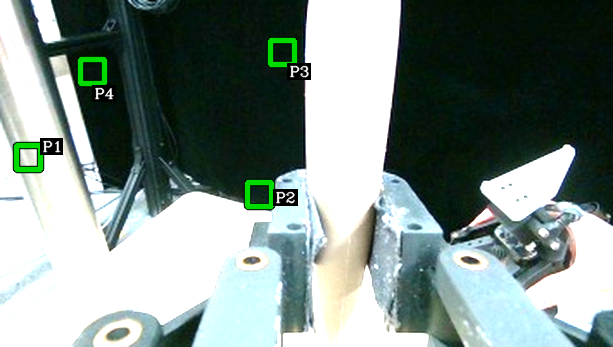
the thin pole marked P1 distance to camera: 0.11 meters
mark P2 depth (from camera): 1.50 meters
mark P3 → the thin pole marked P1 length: 1.14 meters
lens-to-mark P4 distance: 1.26 meters
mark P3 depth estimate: 1.18 meters
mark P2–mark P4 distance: 0.73 meters
